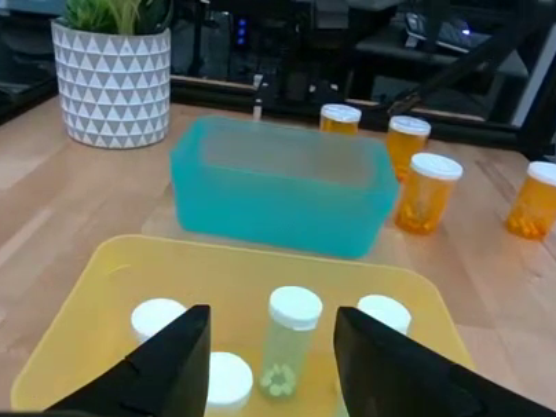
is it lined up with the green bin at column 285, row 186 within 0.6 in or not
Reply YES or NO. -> NO
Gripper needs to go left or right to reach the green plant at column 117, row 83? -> left
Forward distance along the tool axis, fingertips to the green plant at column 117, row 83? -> about 42.3 cm
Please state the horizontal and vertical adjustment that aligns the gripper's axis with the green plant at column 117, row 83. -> 13.9 cm to the left / 6.4 cm up
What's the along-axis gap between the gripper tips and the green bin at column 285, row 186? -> about 25.1 cm
